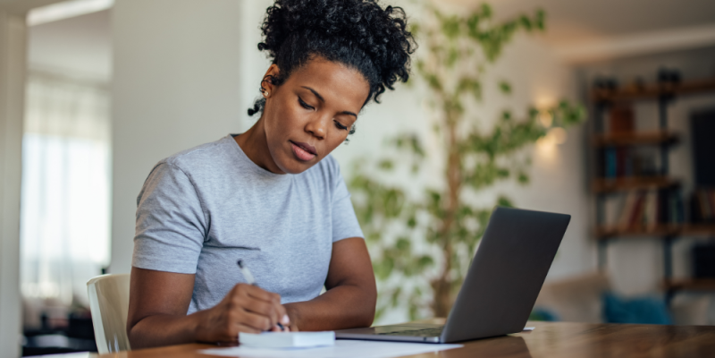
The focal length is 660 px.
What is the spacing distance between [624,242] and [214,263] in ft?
17.3

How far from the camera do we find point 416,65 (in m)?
3.20

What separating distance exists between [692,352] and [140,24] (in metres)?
2.33

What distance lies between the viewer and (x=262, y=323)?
35.9 inches

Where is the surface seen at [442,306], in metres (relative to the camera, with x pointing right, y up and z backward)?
(0.40, -0.60, -3.10)

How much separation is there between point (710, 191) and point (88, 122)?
5.77 m

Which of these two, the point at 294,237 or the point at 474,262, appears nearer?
the point at 474,262

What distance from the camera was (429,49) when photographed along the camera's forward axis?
3236mm

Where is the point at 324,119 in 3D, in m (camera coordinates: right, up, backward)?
(-0.06, 0.11, -1.20)

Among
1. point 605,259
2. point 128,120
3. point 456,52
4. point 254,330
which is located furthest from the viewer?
point 605,259

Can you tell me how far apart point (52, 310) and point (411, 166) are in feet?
12.5

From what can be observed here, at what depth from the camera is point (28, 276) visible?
20.1 ft

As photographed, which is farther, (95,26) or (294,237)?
(95,26)

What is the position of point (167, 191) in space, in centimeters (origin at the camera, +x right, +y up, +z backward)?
(-33, -2, -115)

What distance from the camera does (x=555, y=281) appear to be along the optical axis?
3.72m

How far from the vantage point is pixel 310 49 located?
1232 mm

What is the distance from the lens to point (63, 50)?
578 centimetres

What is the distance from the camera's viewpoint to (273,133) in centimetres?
125

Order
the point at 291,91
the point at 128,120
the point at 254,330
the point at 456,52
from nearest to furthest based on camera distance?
the point at 254,330
the point at 291,91
the point at 128,120
the point at 456,52

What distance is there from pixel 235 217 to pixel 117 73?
5.51ft

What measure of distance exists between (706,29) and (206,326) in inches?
204

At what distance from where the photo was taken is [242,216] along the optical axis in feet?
4.14

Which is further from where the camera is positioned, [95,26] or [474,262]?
[95,26]
